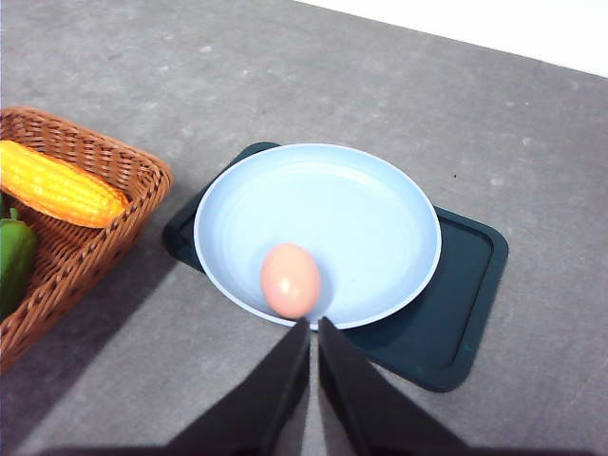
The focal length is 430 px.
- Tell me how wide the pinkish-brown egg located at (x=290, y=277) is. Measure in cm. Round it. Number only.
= 4
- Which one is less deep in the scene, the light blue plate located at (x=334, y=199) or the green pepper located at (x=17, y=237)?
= green pepper
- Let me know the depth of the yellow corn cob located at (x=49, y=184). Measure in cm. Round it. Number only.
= 34
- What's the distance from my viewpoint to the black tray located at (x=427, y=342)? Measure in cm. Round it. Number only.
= 32
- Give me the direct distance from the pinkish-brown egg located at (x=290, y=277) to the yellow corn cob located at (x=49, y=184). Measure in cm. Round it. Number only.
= 21
